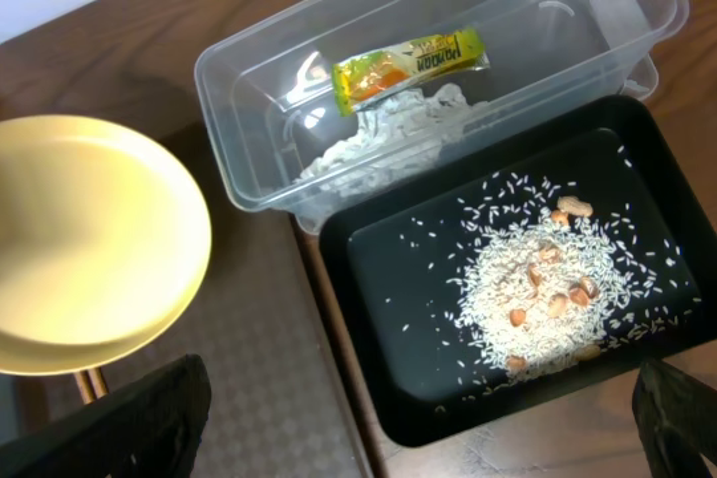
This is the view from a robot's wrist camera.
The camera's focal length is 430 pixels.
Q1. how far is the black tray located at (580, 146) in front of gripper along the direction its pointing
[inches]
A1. 11.3 in

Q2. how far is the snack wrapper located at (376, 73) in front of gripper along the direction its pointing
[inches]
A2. 12.6 in

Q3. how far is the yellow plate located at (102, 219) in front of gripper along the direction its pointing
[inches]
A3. 10.0 in

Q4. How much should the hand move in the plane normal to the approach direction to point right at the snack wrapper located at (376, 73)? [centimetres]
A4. left 3.6 cm, then up 4.6 cm

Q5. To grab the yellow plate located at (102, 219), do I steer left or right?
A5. left

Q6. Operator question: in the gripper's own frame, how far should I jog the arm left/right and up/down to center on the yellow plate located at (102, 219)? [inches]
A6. left 10.2 in, then down 2.4 in

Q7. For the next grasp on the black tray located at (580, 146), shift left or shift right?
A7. right

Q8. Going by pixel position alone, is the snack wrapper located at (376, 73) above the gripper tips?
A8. yes

